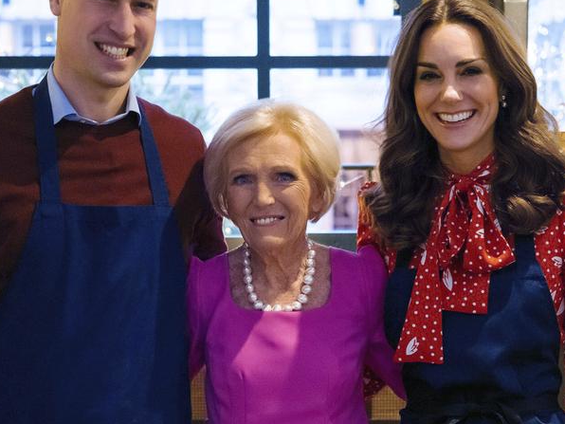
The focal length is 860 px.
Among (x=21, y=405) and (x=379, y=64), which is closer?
(x=21, y=405)

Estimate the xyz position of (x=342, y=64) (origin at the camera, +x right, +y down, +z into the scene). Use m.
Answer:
(0.24, -0.59, 3.39)

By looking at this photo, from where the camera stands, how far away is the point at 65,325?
4.89 ft

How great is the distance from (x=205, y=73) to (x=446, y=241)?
204 cm

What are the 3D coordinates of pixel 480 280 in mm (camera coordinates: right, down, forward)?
(354, 122, 1536)

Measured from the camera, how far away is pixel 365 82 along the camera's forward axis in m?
3.49

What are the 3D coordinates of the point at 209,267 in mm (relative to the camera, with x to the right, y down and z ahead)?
(-142, 106, 1661)

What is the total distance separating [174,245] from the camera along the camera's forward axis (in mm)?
1580

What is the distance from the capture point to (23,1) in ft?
11.1

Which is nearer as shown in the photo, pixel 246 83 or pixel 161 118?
pixel 161 118

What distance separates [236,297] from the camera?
1617 millimetres

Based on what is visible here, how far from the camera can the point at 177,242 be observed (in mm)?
1588

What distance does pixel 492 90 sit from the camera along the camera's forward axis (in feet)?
5.10

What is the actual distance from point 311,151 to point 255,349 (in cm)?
37

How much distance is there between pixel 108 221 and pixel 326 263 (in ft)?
1.39

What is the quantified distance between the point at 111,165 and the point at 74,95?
15cm

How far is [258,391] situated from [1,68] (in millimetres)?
2321

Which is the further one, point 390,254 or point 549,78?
point 549,78

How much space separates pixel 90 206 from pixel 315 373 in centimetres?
49

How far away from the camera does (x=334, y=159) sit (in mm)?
1609

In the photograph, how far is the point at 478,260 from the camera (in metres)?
1.52
